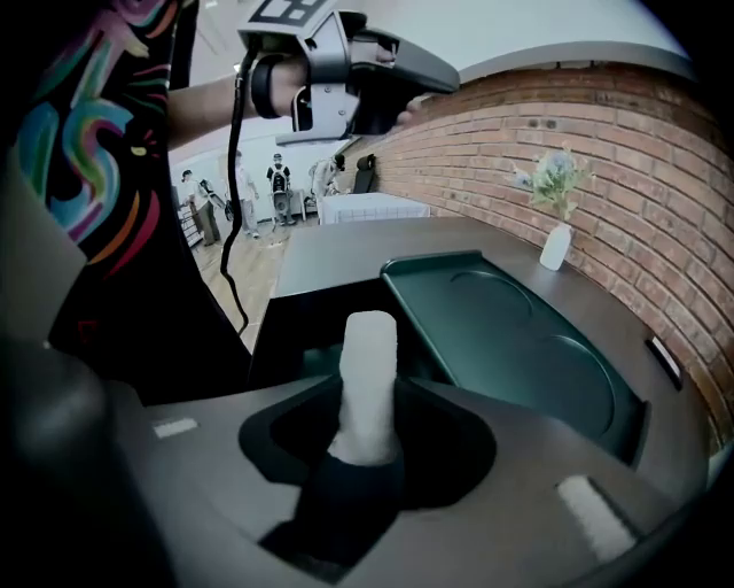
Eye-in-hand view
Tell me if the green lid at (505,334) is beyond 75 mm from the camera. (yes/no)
yes
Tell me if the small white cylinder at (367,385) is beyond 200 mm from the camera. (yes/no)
no
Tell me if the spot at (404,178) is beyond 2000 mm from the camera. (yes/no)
no
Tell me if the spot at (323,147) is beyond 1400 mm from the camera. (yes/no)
yes
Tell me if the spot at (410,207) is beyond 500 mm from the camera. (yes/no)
yes
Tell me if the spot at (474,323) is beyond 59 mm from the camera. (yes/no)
yes
